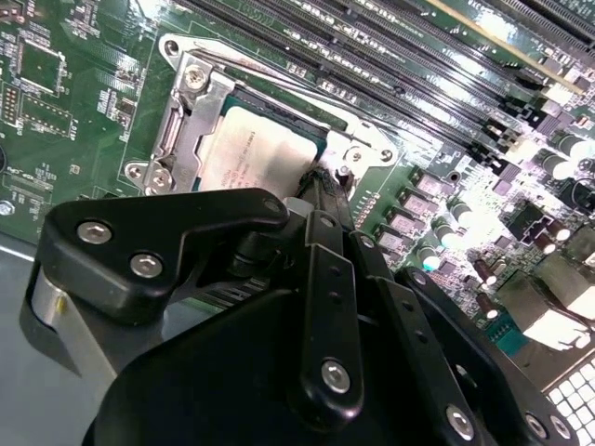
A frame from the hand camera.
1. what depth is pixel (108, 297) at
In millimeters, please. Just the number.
69
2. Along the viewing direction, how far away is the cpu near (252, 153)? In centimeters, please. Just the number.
14.9
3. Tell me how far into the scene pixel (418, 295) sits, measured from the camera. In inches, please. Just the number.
4.5
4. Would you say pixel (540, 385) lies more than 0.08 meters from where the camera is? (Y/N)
Y.
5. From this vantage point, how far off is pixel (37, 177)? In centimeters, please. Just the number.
16.7
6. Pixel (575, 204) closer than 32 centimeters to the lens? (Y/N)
Y.
